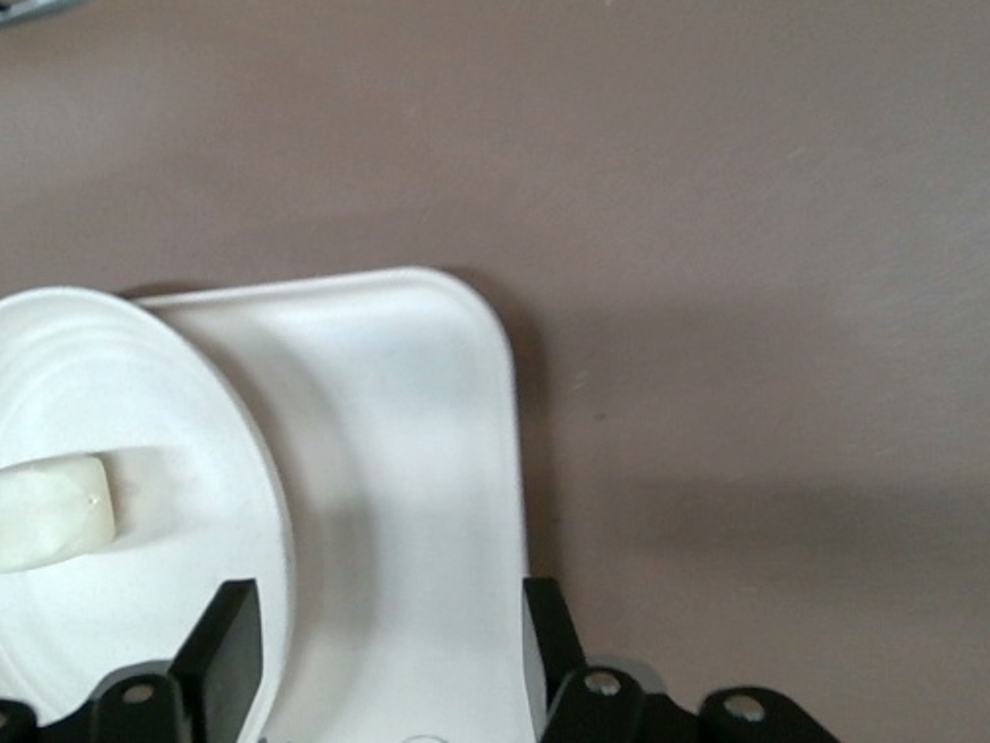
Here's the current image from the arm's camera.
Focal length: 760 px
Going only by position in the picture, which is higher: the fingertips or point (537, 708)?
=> The fingertips
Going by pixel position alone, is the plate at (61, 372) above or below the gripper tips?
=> Above
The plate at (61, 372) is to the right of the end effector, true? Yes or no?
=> No
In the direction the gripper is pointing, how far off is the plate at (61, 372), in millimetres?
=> 149 millimetres
